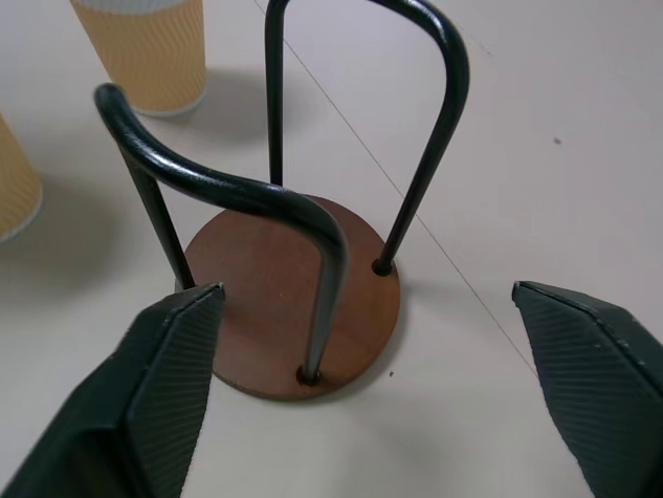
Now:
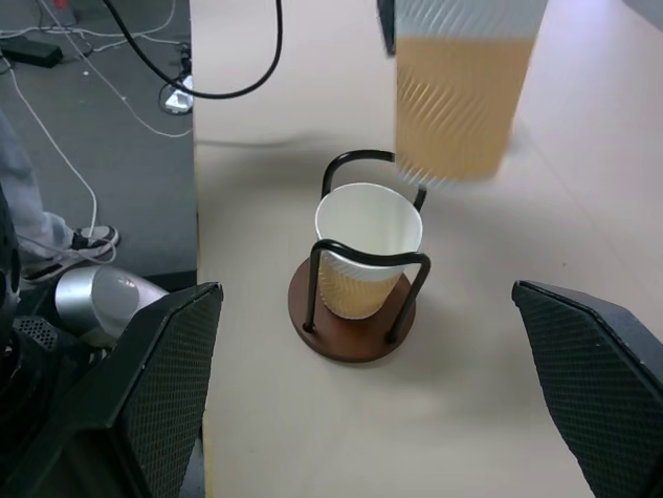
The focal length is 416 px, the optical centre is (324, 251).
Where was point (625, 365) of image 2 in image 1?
on the gripper
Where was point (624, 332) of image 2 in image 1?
on the gripper
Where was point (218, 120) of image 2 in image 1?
out of view
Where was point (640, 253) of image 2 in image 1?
hidden
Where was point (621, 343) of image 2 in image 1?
on the gripper
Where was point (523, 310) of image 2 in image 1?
on the gripper
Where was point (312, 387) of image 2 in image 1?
out of view
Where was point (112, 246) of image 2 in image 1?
out of view
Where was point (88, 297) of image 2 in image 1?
out of view
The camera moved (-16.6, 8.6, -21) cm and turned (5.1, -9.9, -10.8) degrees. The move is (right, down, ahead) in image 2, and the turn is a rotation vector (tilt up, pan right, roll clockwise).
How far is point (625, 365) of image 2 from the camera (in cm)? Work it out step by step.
Same point in image 1: it moves with the camera, so can't triangulate
Depth by eye ≈ 6.5 cm
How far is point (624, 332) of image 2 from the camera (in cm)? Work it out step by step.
Same point in image 1: it moves with the camera, so can't triangulate
Depth by eye ≈ 7.0 cm
